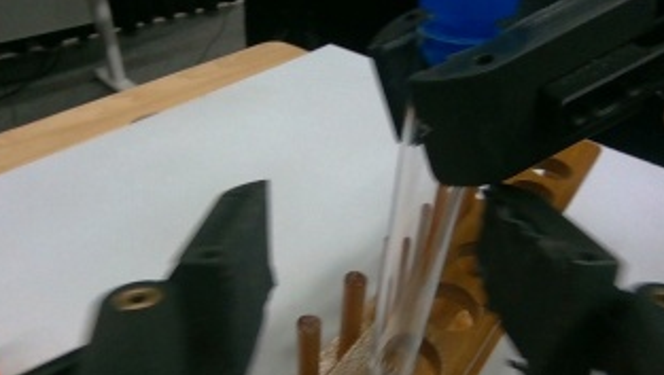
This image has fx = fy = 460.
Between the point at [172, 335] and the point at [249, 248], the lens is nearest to the point at [172, 335].
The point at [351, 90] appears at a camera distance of 49.5 centimeters.
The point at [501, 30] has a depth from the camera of 7.9 centimeters.
